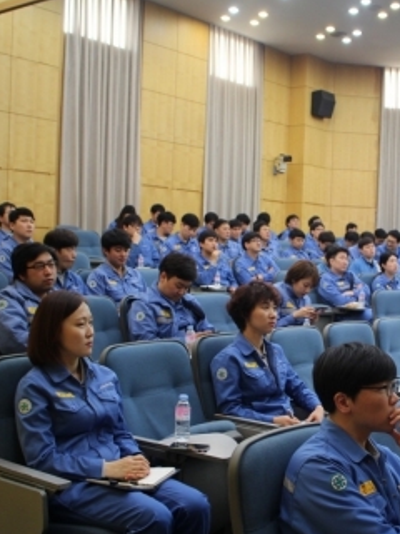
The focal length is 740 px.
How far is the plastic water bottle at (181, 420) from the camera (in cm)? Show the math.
Opposite edges: (183, 393), (181, 447)
Physical span ≈ 23.0 cm
Span in pixels = √((183 − 181)² + (447 − 393)²) = 54 px
Distance from the camera = focal length × physical span / span in pixels = 740 × 23.0 / 54 = 315.2 cm
